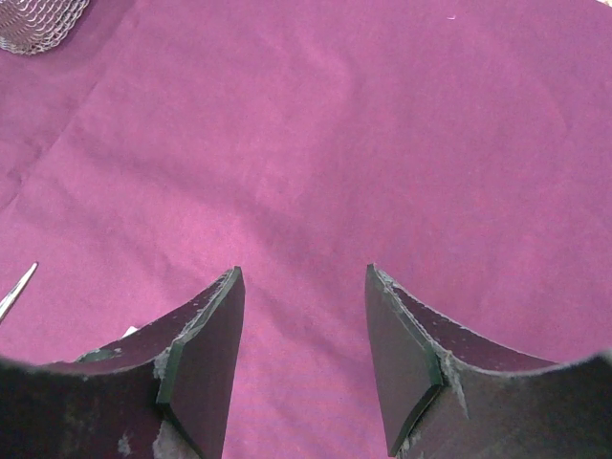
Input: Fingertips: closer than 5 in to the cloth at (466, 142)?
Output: No
